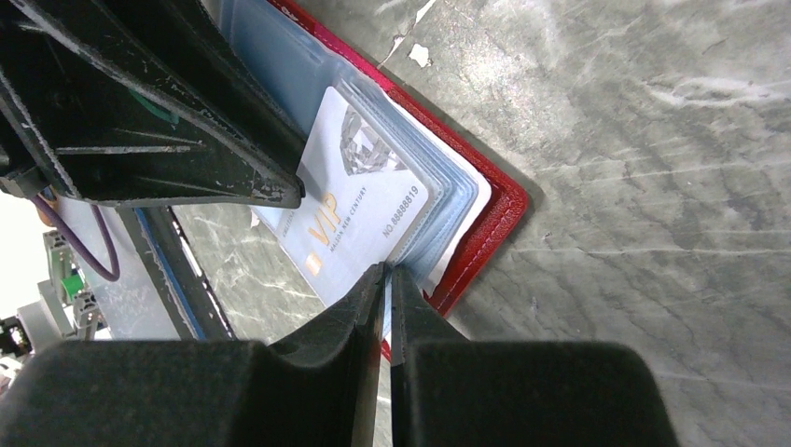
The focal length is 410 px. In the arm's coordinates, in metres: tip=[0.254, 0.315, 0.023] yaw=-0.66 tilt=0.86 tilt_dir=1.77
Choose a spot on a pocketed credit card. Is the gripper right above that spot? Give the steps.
Pocketed credit card: at (367, 199)
Going straight down, the gripper lands at: (407, 262)
Offset right in the image ≈ -0.010 m
Offset up in the image ≈ 0.025 m
Image right, in the arm's axes = (cos(yaw), sin(yaw)) = (cos(-0.66), sin(-0.66)) = (0.790, -0.613)
Image up, in the arm's axes = (-sin(yaw), cos(yaw)) = (0.613, 0.790)
Move = offset right × image right + offset up × image up = -0.010 × (0.790, -0.613) + 0.025 × (0.613, 0.790) = (0.007, 0.026) m
New position = tip + move = (0.254, 0.315) + (0.007, 0.026) = (0.261, 0.341) m
Distance to move = √(0.007² + 0.026²) = 0.027 m
Lined up (within 0.02 m)? 0.027 ≥ 0.02, so no
